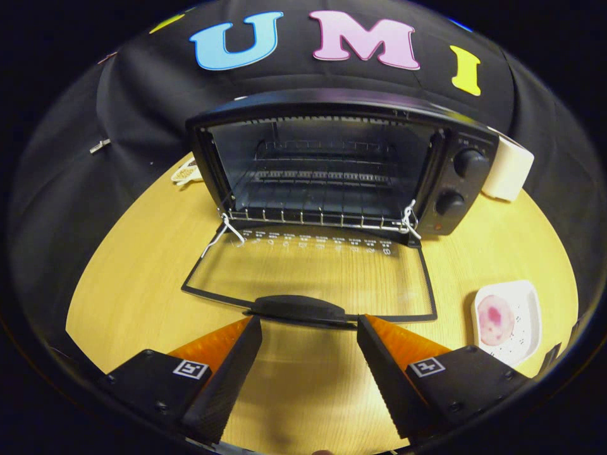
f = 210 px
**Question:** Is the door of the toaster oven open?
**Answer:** Yes, it's open.

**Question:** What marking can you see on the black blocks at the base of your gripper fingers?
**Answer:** Each has a square black-and-white marker, like a printed tag.

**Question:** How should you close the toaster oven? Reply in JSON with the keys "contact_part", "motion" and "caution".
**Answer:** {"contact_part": "the dark handle along the door's front edge", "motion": "lift the door and swing it up on its bottom hinge until it shuts", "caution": "push gently, as the door has a glass panel"}

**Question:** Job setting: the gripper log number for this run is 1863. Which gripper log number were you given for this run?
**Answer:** 1863

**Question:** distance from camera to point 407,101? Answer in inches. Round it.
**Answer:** The z-distance from the camera to point 407,101 is 7 inches.

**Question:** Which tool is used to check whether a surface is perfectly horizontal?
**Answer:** A spirit level

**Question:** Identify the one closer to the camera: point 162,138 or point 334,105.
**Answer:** Of point 162,138 and point 334,105, nearest the camera position is point 334,105.

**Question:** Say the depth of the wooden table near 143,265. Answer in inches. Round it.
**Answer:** The wooden table near 143,265 lies at roughly 11 inches from the camera.

